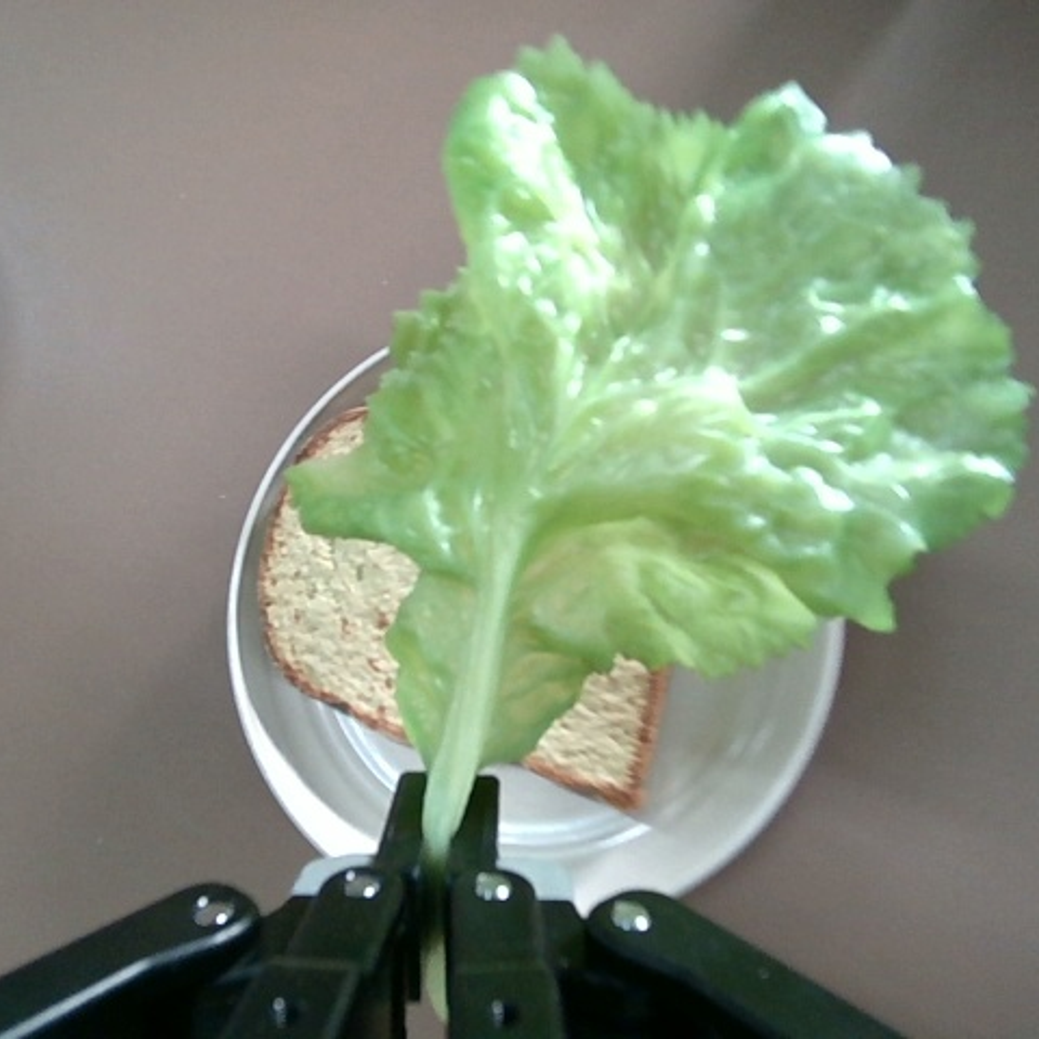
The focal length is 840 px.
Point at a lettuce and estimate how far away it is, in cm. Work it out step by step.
Pixel: (706, 388)
Opposite edges: (320, 532), (949, 219)
Apparent size = √((949 - 320)² + (532 - 219)²) = 703 px
Real size ≈ 12.0 cm
Depth = focal length · real size / apparent size = 840 · 12.0 / 703 = 14.3 cm
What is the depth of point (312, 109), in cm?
36.2
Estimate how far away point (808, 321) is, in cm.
13.3
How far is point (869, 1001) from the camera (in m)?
0.238
